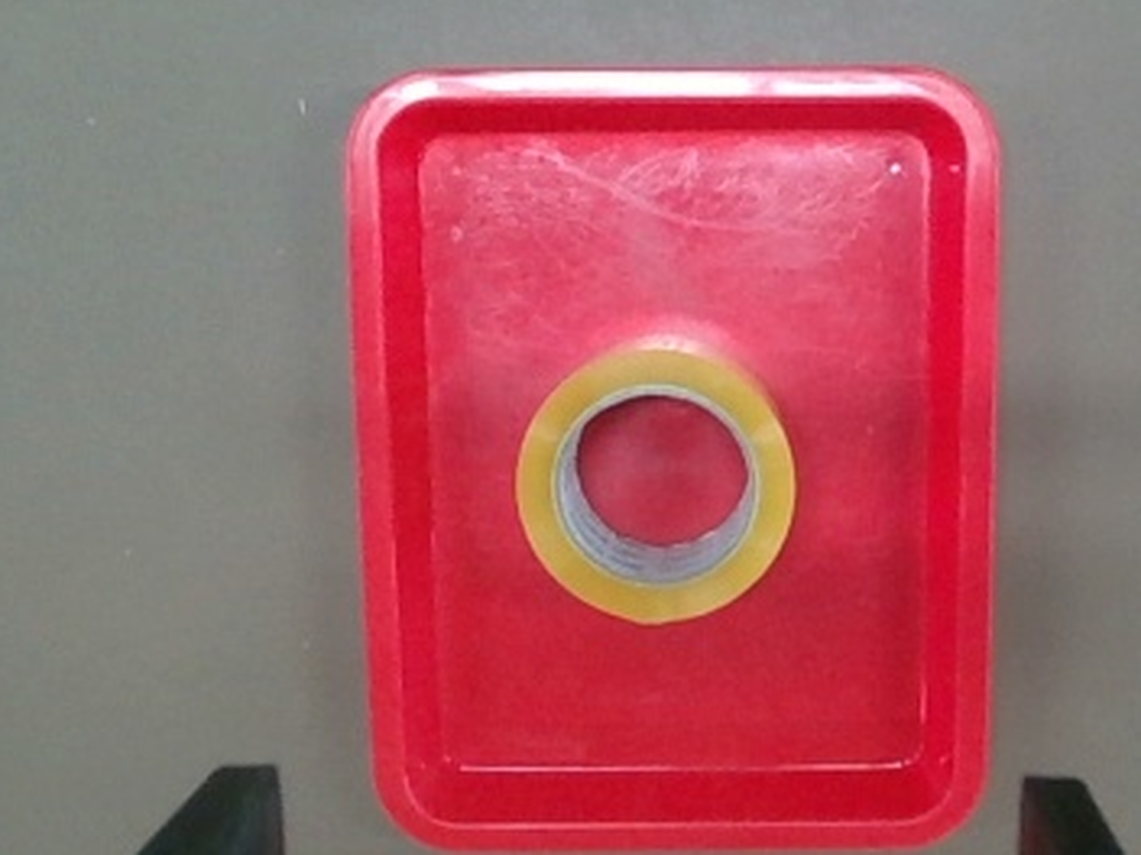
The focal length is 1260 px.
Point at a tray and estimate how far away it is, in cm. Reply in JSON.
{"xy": [448, 672], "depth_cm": 56.5}
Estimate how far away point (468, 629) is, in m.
0.562
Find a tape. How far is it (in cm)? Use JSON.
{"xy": [656, 480], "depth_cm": 55.5}
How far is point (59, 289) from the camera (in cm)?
54.3
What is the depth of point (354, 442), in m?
0.552
